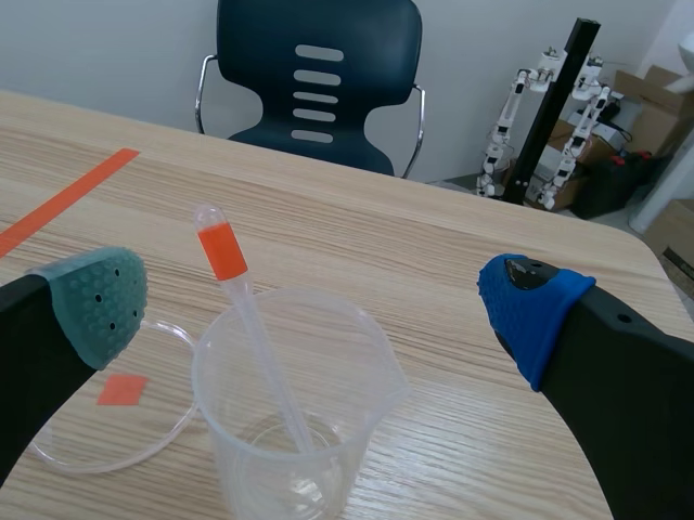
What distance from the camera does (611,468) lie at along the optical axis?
76mm

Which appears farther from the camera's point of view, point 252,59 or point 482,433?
point 252,59

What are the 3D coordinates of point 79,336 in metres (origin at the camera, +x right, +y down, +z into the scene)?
(-0.056, 0.016, 0.086)

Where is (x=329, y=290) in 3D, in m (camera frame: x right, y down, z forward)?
(-0.019, 0.025, 0.321)

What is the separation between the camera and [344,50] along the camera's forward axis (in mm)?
946

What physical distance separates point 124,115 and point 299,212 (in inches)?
35.29

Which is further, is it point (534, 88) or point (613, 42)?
point (613, 42)

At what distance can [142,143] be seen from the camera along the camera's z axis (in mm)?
441

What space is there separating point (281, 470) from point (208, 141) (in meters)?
0.402

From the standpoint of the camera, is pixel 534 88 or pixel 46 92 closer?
pixel 46 92

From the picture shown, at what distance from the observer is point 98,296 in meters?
0.090

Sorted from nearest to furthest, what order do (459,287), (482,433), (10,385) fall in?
(10,385)
(482,433)
(459,287)

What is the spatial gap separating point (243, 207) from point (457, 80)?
1.329 metres

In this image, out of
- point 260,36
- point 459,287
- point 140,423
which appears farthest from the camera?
point 260,36

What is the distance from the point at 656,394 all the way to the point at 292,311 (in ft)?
0.466

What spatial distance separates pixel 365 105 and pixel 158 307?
869 millimetres

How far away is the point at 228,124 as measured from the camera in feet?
3.833

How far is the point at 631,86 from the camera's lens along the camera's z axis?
1.803 m

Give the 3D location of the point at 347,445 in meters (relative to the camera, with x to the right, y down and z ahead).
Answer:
(-0.002, 0.061, 0.137)

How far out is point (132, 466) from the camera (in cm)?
21.0

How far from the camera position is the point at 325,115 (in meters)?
1.097

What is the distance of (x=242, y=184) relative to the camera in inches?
16.15

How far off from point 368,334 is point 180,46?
42.11 inches
